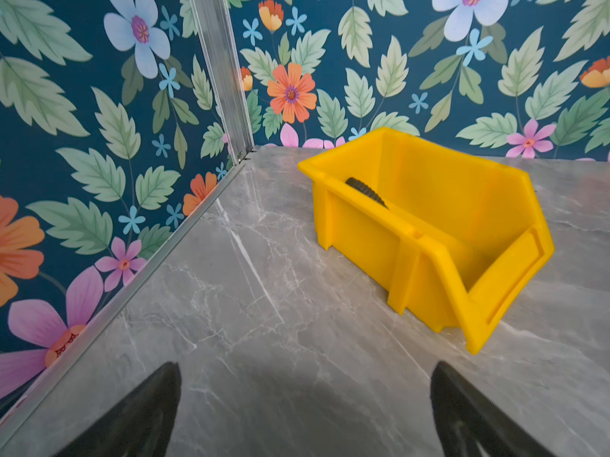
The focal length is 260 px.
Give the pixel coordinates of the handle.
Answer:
[366,191]

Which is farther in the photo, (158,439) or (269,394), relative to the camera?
(269,394)

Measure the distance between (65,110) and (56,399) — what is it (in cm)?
23.0

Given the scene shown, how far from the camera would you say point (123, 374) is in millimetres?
194

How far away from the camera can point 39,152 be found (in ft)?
0.745

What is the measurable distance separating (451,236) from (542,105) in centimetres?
26.8

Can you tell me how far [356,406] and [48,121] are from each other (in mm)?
332

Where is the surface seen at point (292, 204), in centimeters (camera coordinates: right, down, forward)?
(-1.6, -2.9, 33.7)

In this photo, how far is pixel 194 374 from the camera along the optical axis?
18.7 cm

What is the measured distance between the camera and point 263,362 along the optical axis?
188mm

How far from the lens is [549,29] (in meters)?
0.312

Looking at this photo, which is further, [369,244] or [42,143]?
[42,143]

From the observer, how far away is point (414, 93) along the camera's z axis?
0.389m

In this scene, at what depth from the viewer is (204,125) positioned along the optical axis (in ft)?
1.369

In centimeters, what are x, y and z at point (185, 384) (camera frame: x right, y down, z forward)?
(-8.4, 10.3, 18.2)

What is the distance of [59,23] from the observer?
0.763 ft

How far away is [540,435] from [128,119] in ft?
1.433

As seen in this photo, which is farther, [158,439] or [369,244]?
[369,244]
